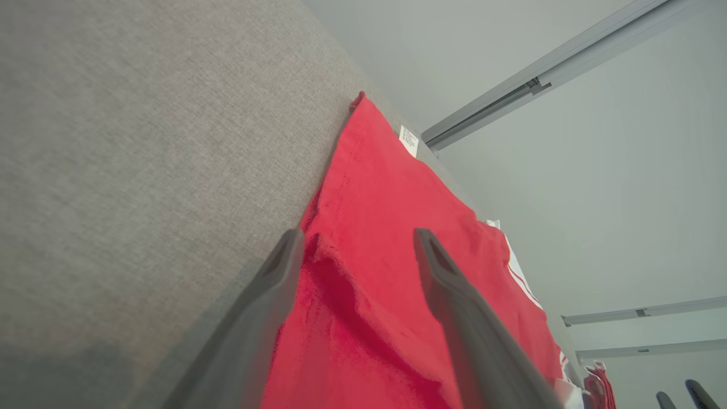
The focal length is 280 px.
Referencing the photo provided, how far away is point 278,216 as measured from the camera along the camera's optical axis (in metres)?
0.137

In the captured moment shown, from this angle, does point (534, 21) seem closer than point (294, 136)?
No

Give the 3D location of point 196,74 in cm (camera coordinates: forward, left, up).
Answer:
(13.7, 8.2, 6.1)

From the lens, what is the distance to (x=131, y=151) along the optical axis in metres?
0.103

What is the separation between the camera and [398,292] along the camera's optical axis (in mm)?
168

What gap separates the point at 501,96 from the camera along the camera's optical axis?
547 mm

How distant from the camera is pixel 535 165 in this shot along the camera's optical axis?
0.636 meters

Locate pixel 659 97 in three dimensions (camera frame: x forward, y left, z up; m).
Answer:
(0.469, -0.532, 0.175)

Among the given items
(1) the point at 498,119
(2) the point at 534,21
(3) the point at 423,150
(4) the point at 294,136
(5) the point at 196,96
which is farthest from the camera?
(1) the point at 498,119

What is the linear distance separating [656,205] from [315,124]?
2.758ft

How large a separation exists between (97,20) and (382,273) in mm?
182

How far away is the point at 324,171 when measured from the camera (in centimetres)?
17.2

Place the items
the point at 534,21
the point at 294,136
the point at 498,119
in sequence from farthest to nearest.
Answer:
the point at 498,119 > the point at 534,21 > the point at 294,136

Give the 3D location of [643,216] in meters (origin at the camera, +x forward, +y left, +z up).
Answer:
(0.651, -0.686, -0.050)

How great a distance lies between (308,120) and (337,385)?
0.485 feet

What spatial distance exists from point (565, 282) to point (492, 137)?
62.9 centimetres

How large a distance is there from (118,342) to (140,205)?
4.5 cm

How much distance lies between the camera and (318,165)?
17.1 cm

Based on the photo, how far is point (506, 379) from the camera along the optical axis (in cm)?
5.5

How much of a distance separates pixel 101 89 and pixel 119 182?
4.0 cm

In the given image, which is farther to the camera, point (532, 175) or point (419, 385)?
point (532, 175)

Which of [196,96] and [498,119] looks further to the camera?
[498,119]

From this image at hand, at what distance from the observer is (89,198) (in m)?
0.089
